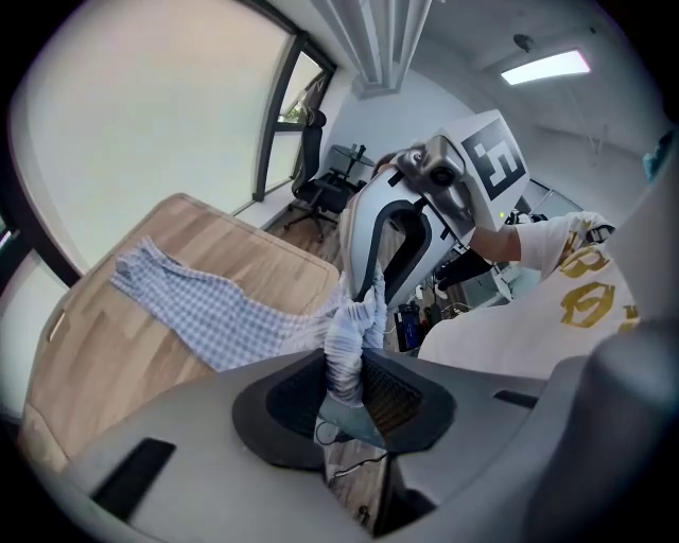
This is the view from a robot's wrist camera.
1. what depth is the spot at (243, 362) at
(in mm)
286 mm
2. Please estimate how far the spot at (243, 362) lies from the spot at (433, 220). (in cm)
40.9 cm
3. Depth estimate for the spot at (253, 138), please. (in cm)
107.5 cm
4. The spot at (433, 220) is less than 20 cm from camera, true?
yes
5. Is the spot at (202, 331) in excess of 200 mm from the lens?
yes
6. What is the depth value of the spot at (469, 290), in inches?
95.6 in
